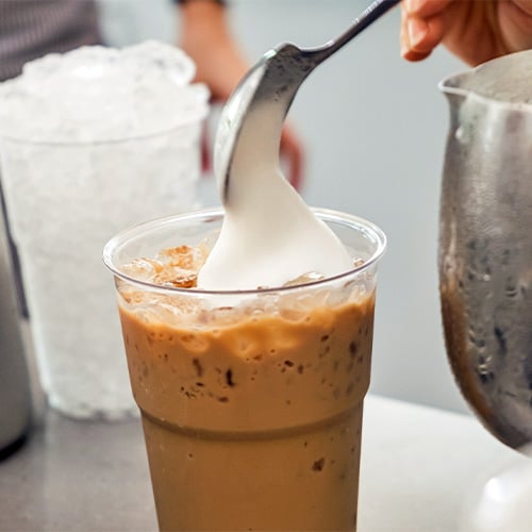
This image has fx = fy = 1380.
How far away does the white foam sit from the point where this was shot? Maybe 0.450 metres.
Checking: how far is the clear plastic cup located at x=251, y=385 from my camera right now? Somewhere near 0.434 metres.
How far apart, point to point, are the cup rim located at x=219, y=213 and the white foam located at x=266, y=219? It's about 0.055 metres.
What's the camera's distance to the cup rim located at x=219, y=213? Somewhere near 0.502 metres.
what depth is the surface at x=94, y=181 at 0.570 metres.
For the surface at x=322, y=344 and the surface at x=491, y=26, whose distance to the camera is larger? the surface at x=491, y=26
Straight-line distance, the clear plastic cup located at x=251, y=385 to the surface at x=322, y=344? approx 0.026 metres
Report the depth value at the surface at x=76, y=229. About 0.579 metres.
